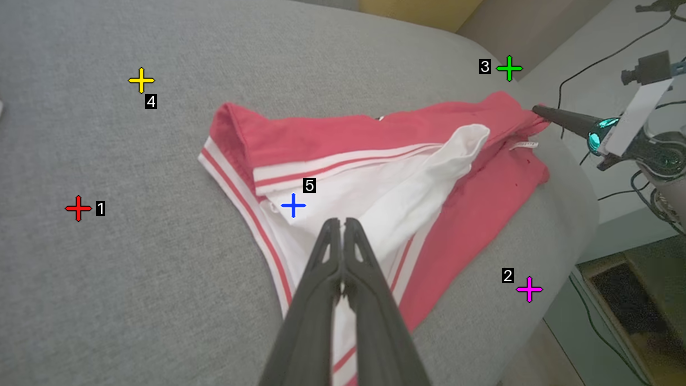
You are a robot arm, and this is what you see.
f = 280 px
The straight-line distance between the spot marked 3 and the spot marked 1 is 0.93 meters.
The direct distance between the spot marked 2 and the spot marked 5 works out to 0.29 meters.
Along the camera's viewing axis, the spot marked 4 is 0.19 meters out.
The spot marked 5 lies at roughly 0.17 meters from the camera.
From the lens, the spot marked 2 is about 0.30 meters away.
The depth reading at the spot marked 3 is 0.76 meters.
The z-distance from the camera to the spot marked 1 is 0.14 meters.
